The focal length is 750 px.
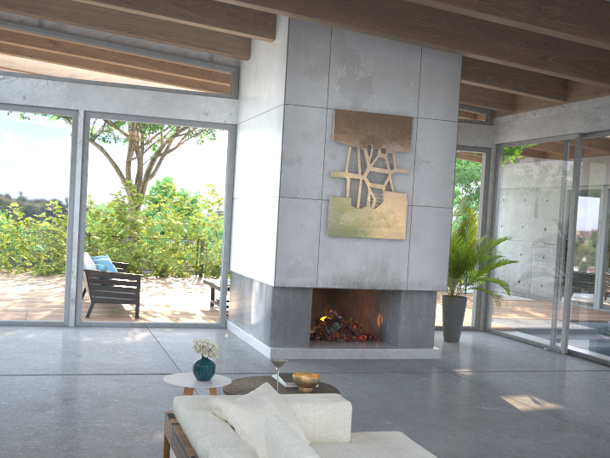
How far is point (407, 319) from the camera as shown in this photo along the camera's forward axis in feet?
28.1

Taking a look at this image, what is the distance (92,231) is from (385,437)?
6.18 m

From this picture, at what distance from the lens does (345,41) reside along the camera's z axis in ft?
26.5

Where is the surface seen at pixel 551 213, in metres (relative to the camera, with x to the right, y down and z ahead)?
(3.18, -0.20, 9.83)

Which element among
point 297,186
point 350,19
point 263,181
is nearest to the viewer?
point 350,19

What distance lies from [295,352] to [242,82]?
368 cm

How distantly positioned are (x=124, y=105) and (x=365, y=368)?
4.45m

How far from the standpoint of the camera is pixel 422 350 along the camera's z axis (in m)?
8.50

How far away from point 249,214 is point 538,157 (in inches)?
158

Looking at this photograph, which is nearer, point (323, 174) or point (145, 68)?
point (323, 174)

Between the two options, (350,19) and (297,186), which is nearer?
(350,19)

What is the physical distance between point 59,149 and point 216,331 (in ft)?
9.82

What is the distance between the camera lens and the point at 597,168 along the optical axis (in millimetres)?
9184

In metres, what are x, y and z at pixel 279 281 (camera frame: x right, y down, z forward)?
(-0.27, 0.55, 7.94)

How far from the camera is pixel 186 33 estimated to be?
912 centimetres

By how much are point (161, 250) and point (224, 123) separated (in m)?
1.84

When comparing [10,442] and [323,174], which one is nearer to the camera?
[10,442]

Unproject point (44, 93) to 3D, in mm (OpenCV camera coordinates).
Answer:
(-3155, -1644, 9103)

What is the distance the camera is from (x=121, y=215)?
31.1 ft

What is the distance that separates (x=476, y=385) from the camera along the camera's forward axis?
724 cm

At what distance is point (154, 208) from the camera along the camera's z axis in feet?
31.6

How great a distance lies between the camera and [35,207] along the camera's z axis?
9.16 metres

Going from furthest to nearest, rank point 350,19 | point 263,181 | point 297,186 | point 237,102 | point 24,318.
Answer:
point 237,102, point 24,318, point 263,181, point 297,186, point 350,19
